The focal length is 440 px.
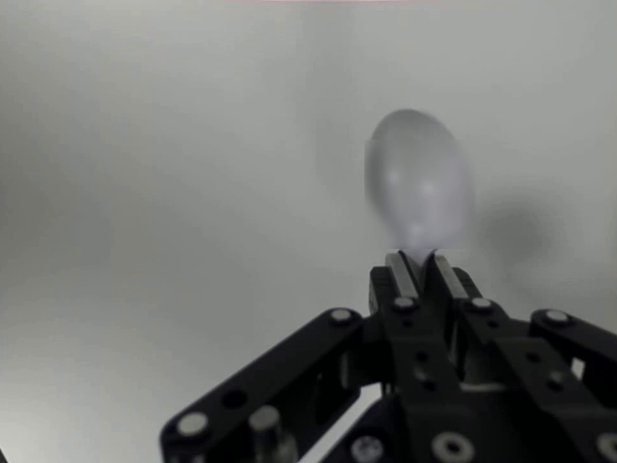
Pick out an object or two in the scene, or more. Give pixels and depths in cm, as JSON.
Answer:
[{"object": "white spoon", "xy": [420, 181], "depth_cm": 16.1}]

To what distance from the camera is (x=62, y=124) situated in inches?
9.82

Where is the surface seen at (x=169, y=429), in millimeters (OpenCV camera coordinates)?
(-26, 37, 83)

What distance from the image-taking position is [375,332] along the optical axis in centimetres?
12.2

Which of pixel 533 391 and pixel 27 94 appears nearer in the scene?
pixel 533 391

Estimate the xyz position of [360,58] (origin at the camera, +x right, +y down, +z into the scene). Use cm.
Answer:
(2.7, -9.1, 22.9)

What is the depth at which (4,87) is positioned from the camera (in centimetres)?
24.4

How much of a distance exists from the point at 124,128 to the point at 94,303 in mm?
118

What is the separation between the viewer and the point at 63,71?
9.41 inches

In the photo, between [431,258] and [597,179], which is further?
[597,179]

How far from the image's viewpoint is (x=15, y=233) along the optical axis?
0.904ft

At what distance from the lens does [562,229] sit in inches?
10.18

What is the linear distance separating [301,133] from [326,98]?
0.023 meters

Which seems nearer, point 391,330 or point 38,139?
point 391,330

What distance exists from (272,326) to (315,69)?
0.536ft

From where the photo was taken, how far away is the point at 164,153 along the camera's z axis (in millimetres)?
253

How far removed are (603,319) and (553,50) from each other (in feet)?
0.576

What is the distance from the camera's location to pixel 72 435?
0.336 meters
